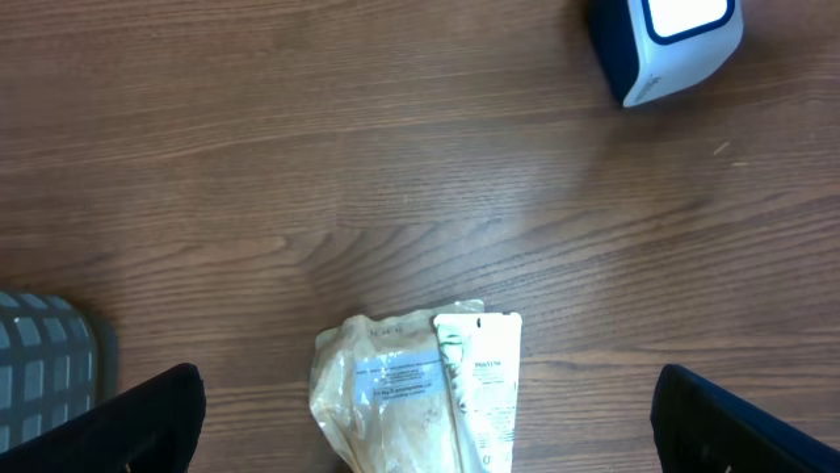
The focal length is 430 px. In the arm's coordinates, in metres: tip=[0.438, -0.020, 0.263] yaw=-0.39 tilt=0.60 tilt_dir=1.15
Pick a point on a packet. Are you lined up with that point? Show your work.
Packet: at (479, 335)
Spot straight below the gripper: (414, 324)
Offset right in the image ≈ 0.052 m
Offset up in the image ≈ -0.007 m
Image right, in the arm's axes = (cos(yaw), sin(yaw)) = (cos(-0.39), sin(-0.39)) = (0.925, -0.380)
Image up, in the arm's axes = (-sin(yaw), cos(yaw)) = (0.380, 0.925)
Move = offset right · image right + offset up · image up = 0.052 · (0.925, -0.380) + (-0.007) · (0.380, 0.925) = (0.045, -0.026) m
Target = tip + move = (0.438, -0.020) + (0.045, -0.026) = (0.483, -0.046) m
Length of the move = √(0.045² + (-0.026)²) = 0.052 m
Lined up (within 0.02 m)? 0.052 ≥ 0.02, so no
